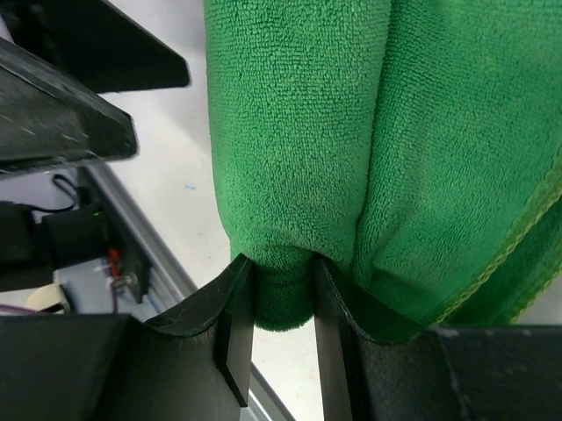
What's the depth of pixel (493,297) in this frame? Answer in a sentence. Pixel (493,297) has a depth from the camera of 12.2 centimetres.
Which one is more in the foreground, pixel (39,184) or pixel (162,147)? Answer in a sentence. Between pixel (162,147) and pixel (39,184), the nearer to the camera turns out to be pixel (162,147).
Is the distance from the camera to pixel (151,284) smaller than the distance from the camera to pixel (235,403)? Return a boolean. False
For this image, determine the depth of pixel (239,151). Answer in a sentence. The image puts pixel (239,151) at a depth of 11.7 centimetres.
From pixel (162,147), how far is pixel (39,184)? Answer in a sentence. The segment joining pixel (162,147) and pixel (39,184) has a length of 49.7 centimetres.
Quick sanity check: pixel (525,261) more than 5.2 centimetres out from the camera? Return a boolean. True
